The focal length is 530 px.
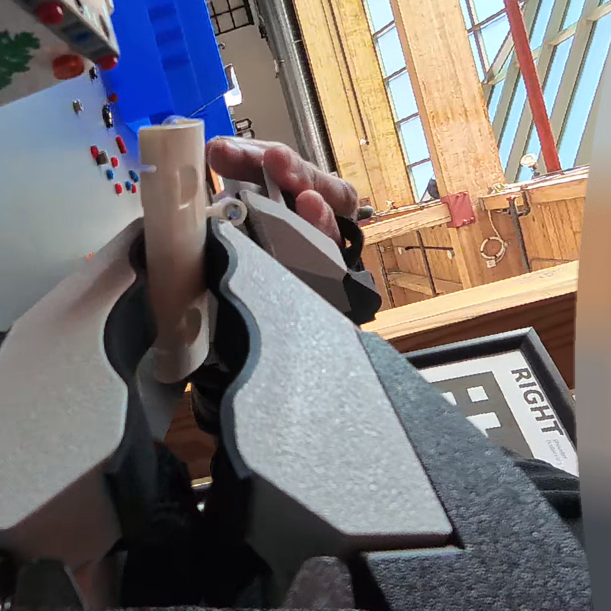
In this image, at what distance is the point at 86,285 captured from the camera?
0.100 m

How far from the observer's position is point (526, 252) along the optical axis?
5.180m

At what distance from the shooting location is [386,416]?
8.5 cm

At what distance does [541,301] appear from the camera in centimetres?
92.4

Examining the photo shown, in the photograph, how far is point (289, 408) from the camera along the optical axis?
8.3 cm

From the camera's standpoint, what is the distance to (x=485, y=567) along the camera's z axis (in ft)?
0.223

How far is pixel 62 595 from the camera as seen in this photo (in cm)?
5.4

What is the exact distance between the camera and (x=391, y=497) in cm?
7.3

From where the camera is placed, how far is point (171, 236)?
0.368 ft
